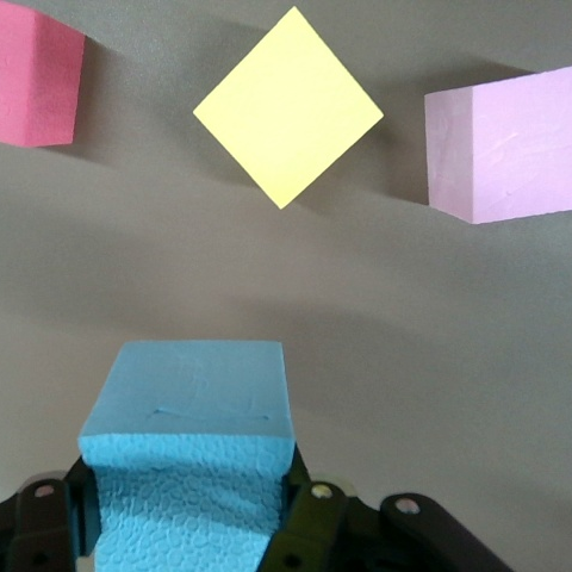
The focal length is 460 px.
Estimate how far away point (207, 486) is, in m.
0.125
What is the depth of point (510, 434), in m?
0.319
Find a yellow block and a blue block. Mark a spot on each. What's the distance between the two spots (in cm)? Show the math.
Yellow block: pixel (287, 110), depth: about 20.3 cm
Blue block: pixel (187, 440), depth: about 12.2 cm
Offset across the image: about 12.5 cm
Depth offset = 20.3 - 12.2 = 8.1 cm
Distance = sqrt(offset across the image^2 + depth offset^2) = sqrt(12.5^2 + 8.1^2) = 14.9 cm
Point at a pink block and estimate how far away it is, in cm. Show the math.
Position in the image: (513, 143)
Opposite edges: (507, 80), (528, 214)
Apparent size = sqrt((528 - 507)^2 + (214 - 80)^2) = 136 px
Actual size: about 6.1 cm
Depth = focal length * actual size / apparent size = 460 * 6.1 / 136 = 20.6 cm
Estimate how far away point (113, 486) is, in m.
0.128
